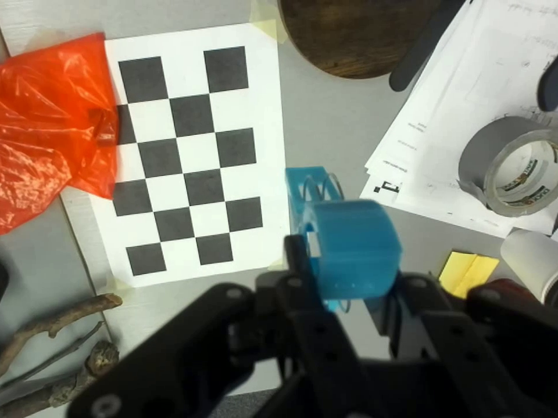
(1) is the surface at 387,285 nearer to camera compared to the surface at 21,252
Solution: yes
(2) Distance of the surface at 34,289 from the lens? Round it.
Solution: 47 cm
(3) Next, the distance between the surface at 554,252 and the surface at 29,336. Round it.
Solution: 61 cm
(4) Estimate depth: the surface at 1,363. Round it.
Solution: 48 cm
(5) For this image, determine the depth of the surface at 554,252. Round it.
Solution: 52 cm
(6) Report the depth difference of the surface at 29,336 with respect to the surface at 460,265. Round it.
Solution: -10 cm
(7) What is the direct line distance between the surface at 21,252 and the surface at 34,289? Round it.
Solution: 5 cm
